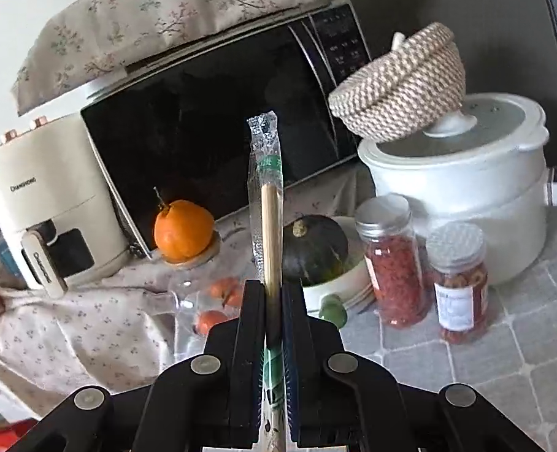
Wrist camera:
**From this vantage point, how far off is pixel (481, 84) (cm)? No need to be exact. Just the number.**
56

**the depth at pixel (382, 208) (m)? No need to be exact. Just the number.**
0.37

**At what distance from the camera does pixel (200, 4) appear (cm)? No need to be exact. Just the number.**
44

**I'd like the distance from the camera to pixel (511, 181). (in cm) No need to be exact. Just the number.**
32

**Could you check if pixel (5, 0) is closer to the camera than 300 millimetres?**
No

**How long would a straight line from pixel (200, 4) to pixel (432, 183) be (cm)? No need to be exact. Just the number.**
38

